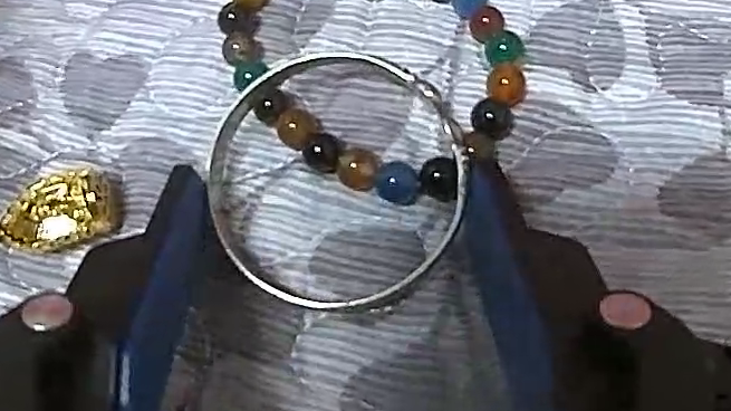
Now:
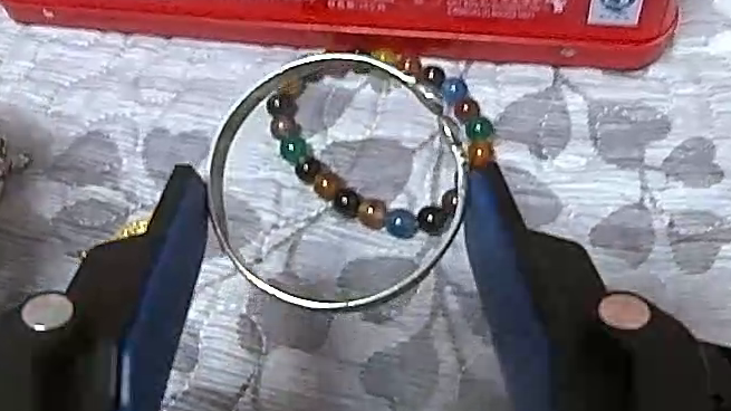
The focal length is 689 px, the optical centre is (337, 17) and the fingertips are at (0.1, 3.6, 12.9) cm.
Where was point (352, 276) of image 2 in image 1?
[330, 255]
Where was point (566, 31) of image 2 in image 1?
out of view
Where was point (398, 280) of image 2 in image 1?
[399, 268]
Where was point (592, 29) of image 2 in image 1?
out of view
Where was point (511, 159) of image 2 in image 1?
[548, 91]
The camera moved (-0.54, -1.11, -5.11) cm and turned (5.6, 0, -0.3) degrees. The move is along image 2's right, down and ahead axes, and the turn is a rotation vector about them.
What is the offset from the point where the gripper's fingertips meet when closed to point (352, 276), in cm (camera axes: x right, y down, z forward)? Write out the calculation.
Match in image 1: (330, 255)
Lens distortion: too large to triangulate
Estimated depth ≈ 16.6 cm
Right of the camera ≈ 0.4 cm
Down from the camera ≈ 6.6 cm
Offset = (right, down, depth) - fingertips = (0.4, 6.6, 16.6) - (0.1, 3.6, 12.9) = (0.3, 3.0, 3.7) cm
Would closing now pinch that exact spot? no
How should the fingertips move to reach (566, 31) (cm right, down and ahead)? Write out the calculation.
Match in image 1: out of view, so can't triangulate
Estimated depth ≈ 19.0 cm
Right of the camera ≈ 6.6 cm
Down from the camera ≈ 0.4 cm
Offset = (right, down, depth) - fingertips = (6.6, 0.4, 19.0) - (0.1, 3.6, 12.9) = (6.5, -3.2, 6.1) cm
Would closing now pinch that exact spot? no
